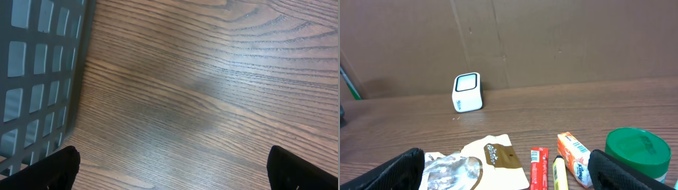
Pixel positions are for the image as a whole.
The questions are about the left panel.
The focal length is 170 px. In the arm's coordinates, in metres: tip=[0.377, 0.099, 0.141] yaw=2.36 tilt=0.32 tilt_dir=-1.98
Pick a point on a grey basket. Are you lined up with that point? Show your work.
Grey basket: pixel (31, 79)
Going straight down, the gripper lands at: (182, 103)
Error right in the picture ≈ -0.121 m
Error up in the picture ≈ 0.038 m
Picture right, in the arm's axes = (cos(yaw), sin(yaw)) = (cos(2.36), sin(2.36)) = (-0.710, 0.704)
Picture up, in the arm's axes = (-sin(yaw), cos(yaw)) = (-0.704, -0.710)
Move = error right × picture right + error up × picture up = -0.121 × (-0.710, 0.704) + 0.038 × (-0.704, -0.710) = (0.059, -0.112) m
Target = tip + move = (0.377, 0.099) + (0.059, -0.112) = (0.436, -0.013) m
Length of the move = √(0.059² + (-0.112)²) = 0.127 m
Lined up (within 0.02 m)? 0.127 ≥ 0.02, so no
